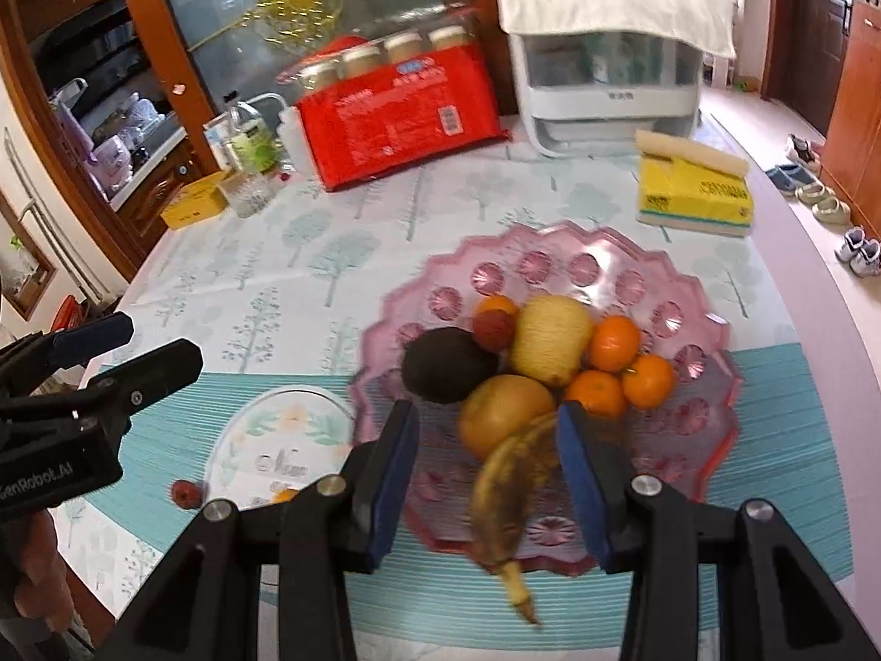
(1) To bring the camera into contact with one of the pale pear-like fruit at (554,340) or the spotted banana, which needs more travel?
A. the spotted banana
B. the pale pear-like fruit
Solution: B. the pale pear-like fruit
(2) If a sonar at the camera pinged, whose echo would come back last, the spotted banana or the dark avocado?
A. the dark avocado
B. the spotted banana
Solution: A. the dark avocado
